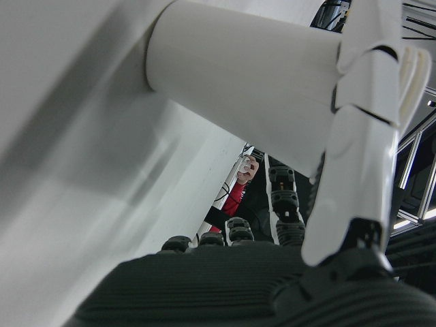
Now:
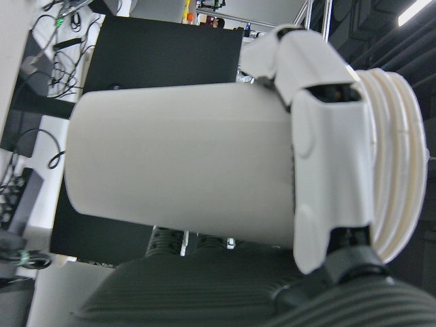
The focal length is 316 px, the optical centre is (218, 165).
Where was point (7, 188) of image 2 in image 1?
hidden
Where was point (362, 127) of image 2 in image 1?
moved
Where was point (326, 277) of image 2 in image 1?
on the gripper
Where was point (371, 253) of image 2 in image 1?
on the gripper
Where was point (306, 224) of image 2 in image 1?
moved
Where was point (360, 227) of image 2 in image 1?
on the gripper
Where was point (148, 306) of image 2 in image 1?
on the gripper
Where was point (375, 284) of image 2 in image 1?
on the gripper
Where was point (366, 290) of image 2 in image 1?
on the gripper
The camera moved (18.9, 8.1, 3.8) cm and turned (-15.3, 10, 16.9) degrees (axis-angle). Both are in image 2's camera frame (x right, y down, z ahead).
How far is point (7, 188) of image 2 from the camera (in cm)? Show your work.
Same point in image 1: hidden, so can't triangulate
Depth by eye ~ 61.6 cm
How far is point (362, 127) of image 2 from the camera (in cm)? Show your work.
Same point in image 1: it moved, so can't triangulate
Depth by eye ~ 7.4 cm
